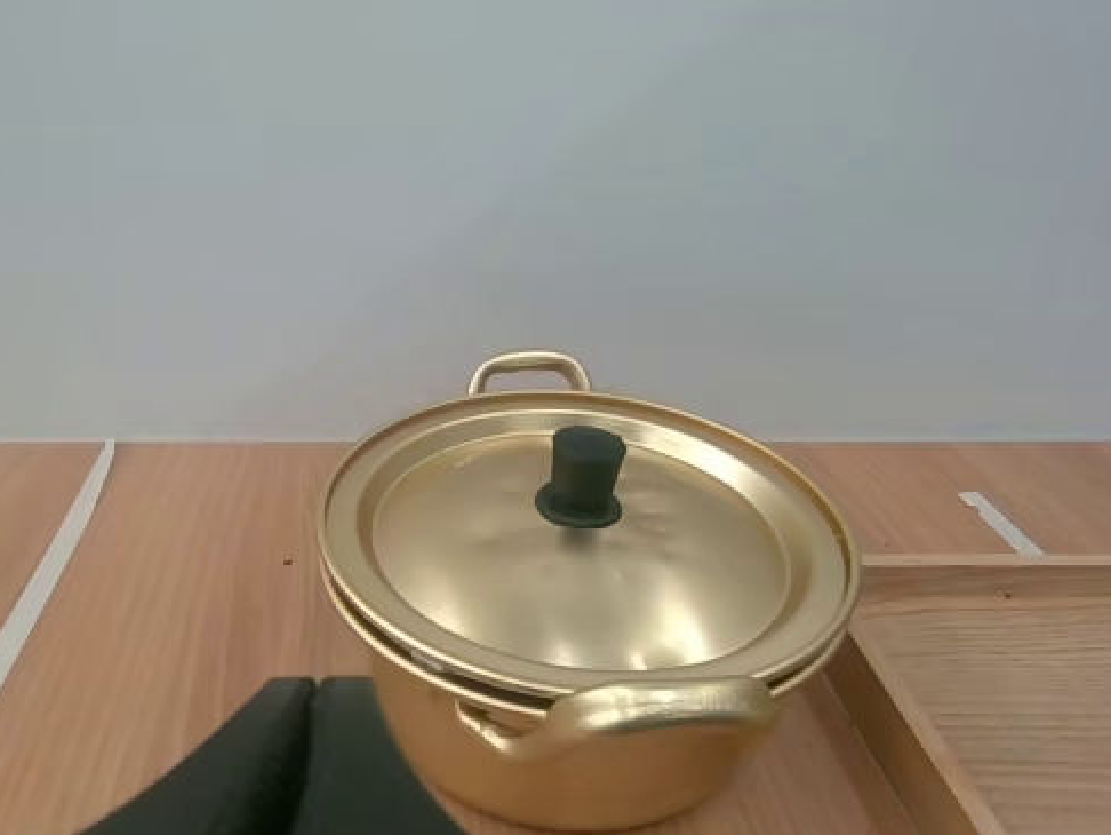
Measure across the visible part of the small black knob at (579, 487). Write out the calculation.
Physical span ~ 3.3 cm
Opposite edges: (575, 528), (586, 426)
Span in the image = sqrt((586 - 575)**2 + (528 - 426)**2) = 103 px
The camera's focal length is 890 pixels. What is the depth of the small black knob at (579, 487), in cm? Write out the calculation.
Depth = focal length * physical span / span in the image = 890 * 3.3 / 103 = 28.5 cm
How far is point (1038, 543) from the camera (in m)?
0.435
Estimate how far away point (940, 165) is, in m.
0.429
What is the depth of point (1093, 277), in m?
0.461
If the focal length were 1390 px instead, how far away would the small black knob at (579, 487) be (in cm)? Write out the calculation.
Depth = focal length * physical span / span in the image = 1390 * 3.3 / 103 = 44.5 cm
